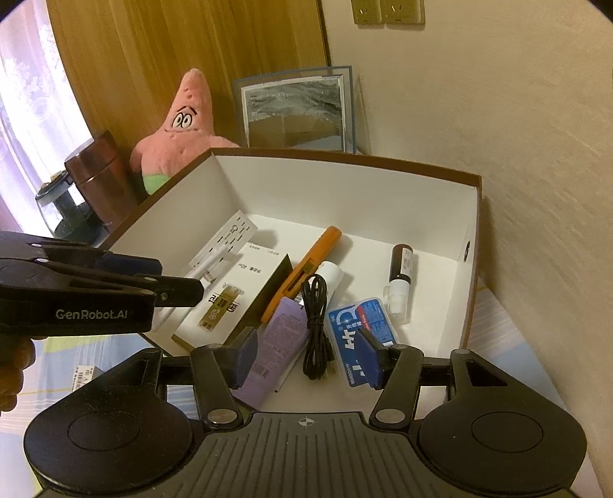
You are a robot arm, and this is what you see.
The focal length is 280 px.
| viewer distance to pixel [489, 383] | 2.7 in |
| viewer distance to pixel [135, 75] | 14.6 in |
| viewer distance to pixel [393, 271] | 11.3 in |
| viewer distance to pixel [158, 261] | 7.9 in |
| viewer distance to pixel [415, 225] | 11.6 in |
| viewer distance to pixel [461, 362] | 3.1 in |
